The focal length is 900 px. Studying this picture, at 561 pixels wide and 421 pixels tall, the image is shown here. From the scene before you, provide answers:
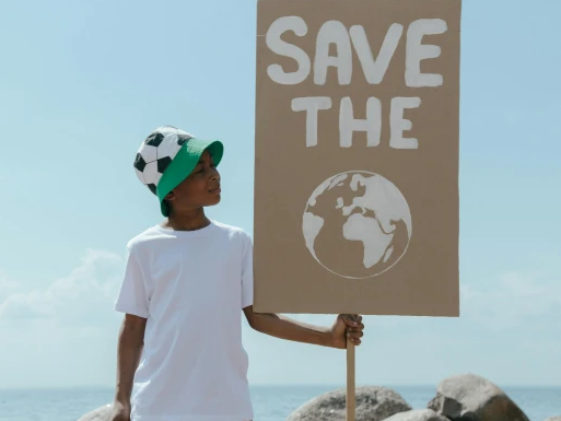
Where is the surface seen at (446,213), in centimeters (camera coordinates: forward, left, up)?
(322, -58, -1)

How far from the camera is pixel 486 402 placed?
24.7ft

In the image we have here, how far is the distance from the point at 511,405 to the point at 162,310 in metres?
5.26

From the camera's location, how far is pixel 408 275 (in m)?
3.21

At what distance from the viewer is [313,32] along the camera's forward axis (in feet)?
10.7

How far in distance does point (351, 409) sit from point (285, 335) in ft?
1.15

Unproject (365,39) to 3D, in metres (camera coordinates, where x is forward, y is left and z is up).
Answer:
(3.28, -0.31, 0.62)

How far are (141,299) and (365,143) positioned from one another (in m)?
0.98

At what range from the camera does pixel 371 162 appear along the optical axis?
3225 mm

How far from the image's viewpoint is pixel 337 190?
322cm

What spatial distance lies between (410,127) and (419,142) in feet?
0.21

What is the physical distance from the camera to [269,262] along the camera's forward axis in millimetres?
3203

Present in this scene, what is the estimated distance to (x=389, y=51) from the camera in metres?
3.27

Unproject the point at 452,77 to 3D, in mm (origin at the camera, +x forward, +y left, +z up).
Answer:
(3263, -612, 477)

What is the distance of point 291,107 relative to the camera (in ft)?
10.7

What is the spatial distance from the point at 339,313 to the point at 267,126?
71cm

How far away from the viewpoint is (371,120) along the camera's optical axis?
3.24 meters

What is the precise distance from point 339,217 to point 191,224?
532 millimetres
